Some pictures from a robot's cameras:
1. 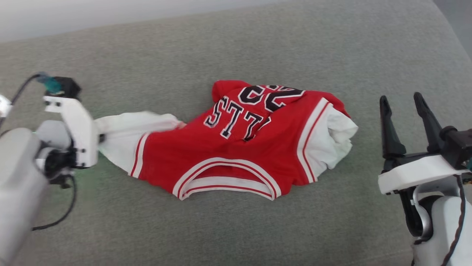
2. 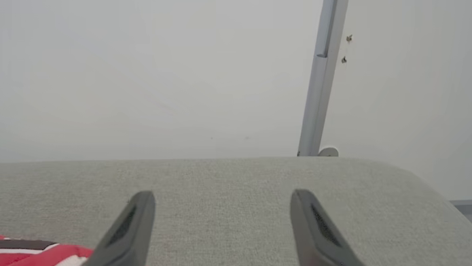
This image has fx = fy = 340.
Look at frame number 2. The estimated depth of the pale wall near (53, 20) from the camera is forty-eight centimetres.
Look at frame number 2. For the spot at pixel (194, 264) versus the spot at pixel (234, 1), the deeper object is the spot at pixel (234, 1).
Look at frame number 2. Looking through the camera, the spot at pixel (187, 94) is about fifty-seven centimetres away.
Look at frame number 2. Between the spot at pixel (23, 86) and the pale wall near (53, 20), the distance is twelve centimetres.
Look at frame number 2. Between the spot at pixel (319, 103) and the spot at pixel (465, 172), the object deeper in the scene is the spot at pixel (465, 172).
